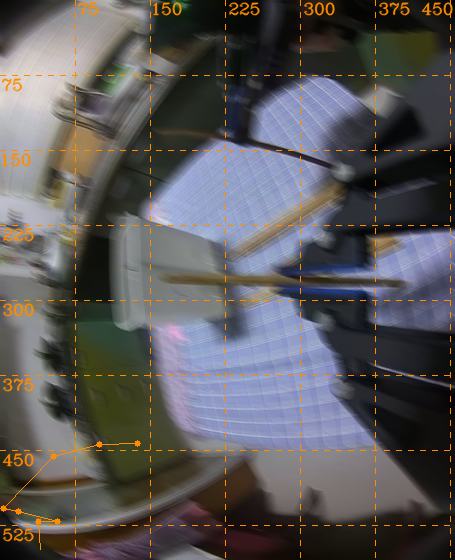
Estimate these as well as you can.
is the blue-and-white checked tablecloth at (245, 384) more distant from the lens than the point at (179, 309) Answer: Yes
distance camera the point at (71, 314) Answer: 130.3 centimetres
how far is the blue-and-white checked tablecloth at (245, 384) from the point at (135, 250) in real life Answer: 25.0 centimetres
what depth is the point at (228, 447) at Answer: 118.4 centimetres
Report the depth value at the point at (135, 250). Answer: 23.7 centimetres
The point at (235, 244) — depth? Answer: 34.1 centimetres
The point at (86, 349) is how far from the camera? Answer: 132.0 centimetres
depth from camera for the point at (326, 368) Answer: 23.3 centimetres
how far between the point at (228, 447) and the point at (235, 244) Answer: 148.1 centimetres
